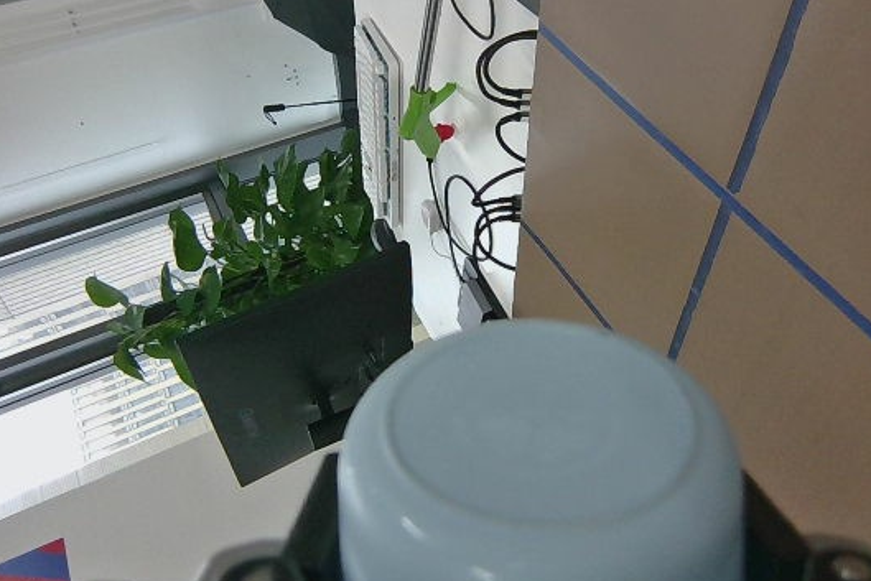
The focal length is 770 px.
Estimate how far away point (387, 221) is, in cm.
158.4
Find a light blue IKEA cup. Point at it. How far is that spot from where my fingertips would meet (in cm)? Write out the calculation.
Where the fingertips would meet: pixel (525, 484), depth ≈ 16.0 cm
Light blue IKEA cup: pixel (526, 463), depth ≈ 10.8 cm
Ahead = object depth - fingertip depth = 10.8 - 16.0 = -5.2 cm
Right of the fingertips ≈ -0.4 cm
Down from the fingertips ≈ -2.2 cm
Distance = √(ahead² + right² + down²) = √((-5.2)² + (-0.4)² + (-2.2)²) = 5.7 cm
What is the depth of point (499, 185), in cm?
99.2
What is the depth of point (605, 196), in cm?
65.4
